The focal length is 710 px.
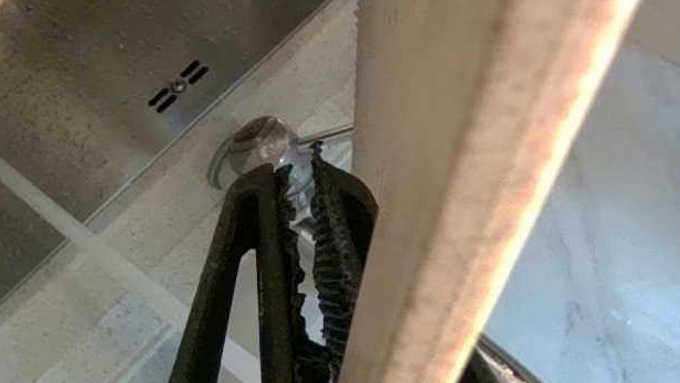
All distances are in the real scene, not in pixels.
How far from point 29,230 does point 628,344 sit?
437mm

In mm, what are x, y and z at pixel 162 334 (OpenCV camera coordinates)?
(-136, 109, 524)

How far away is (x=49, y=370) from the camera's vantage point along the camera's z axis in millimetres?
499

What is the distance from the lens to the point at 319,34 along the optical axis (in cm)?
52.9

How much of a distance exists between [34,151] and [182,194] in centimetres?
10.8

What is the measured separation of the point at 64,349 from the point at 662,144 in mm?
509

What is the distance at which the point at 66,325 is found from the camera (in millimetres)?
485

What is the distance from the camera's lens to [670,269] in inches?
22.83

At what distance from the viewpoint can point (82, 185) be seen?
0.461m

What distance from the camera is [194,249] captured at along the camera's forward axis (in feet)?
1.796

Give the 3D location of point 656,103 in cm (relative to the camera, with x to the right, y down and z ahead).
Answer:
(26.2, -7.4, 64.1)

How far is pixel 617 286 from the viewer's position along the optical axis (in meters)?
0.570

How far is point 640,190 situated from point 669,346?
126 millimetres

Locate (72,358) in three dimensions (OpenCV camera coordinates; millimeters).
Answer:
(-202, 125, 506)

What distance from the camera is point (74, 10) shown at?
51.2 cm

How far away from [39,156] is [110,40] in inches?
4.04

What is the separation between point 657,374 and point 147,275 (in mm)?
381

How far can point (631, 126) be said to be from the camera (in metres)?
0.630
